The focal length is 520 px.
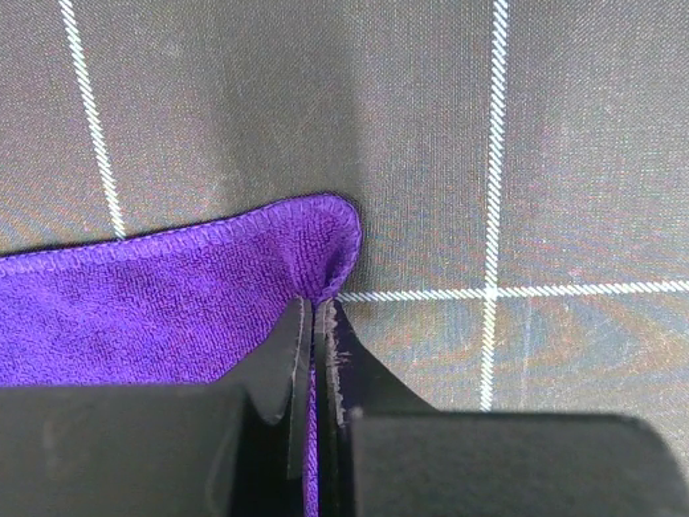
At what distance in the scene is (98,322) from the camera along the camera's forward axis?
15.7cm

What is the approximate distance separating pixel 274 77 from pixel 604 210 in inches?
3.59

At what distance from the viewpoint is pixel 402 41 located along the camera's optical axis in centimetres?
12.3

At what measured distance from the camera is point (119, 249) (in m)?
0.147

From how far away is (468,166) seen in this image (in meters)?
0.134

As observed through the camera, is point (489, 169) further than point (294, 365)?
Yes

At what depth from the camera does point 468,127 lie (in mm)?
130

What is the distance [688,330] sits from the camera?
14.8cm

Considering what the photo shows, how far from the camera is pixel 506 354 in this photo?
15.5 cm

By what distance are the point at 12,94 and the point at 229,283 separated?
0.077m

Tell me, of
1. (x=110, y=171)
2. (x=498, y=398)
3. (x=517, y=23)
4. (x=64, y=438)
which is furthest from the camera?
(x=498, y=398)

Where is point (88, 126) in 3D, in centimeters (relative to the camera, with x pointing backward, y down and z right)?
(-13.6, -3.6, -6.9)

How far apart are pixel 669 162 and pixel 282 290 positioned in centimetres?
10.5

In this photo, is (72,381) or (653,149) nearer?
(653,149)

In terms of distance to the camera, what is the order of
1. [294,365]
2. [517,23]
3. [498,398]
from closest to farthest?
[294,365], [517,23], [498,398]

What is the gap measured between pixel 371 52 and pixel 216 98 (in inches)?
1.61

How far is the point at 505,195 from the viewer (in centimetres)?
13.6

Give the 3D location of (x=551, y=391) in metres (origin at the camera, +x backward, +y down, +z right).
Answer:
(-0.159, 0.040, 0.062)

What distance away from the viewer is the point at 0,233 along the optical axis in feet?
0.493

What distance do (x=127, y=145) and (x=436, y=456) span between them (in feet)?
0.428

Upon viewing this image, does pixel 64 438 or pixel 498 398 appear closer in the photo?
pixel 64 438

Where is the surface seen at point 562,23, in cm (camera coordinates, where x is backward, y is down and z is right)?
(-11.9, -5.4, 5.0)

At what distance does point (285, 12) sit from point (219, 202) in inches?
2.04
